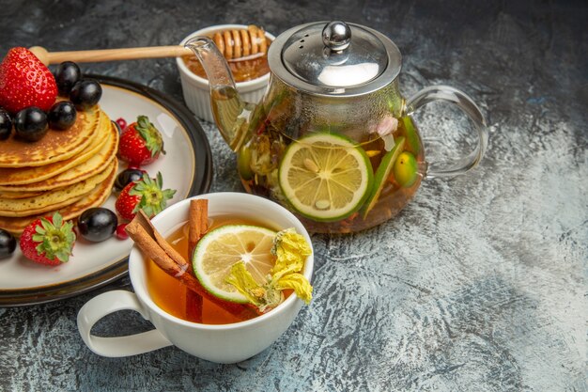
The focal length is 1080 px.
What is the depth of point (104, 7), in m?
0.893
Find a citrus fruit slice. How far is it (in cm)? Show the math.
Pixel: (325, 177)
Endpoints: (280, 167), (370, 185)
Size in pixels = √((370 - 280)² + (185 - 167)²) = 92 px
Physical size ≈ 5.5 cm
Depth = focal length · physical size / size in pixels = 1080 · 5.5 / 92 = 64.6 cm
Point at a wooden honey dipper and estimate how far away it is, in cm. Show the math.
Pixel: (223, 39)
Endpoints: (38, 58), (266, 43)
Size in pixels = √((266 - 38)² + (58 - 43)²) = 228 px
Physical size ≈ 16.6 cm
Depth = focal length · physical size / size in pixels = 1080 · 16.6 / 228 = 78.6 cm
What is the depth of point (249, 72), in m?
0.782
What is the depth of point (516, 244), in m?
0.689
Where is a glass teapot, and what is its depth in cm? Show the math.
Pixel: (332, 126)
Endpoints: (185, 44), (464, 171)
Size in pixels = √((464 - 185)² + (171 - 44)²) = 307 px
Physical size ≈ 18.4 cm
Depth = focal length · physical size / size in pixels = 1080 · 18.4 / 307 = 64.7 cm
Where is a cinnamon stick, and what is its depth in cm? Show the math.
Pixel: (173, 260)
Endpoints: (130, 223), (239, 316)
Size in pixels = √((239 - 130)² + (316 - 223)²) = 143 px
Physical size ≈ 7.8 cm
Depth = focal length · physical size / size in pixels = 1080 · 7.8 / 143 = 58.9 cm
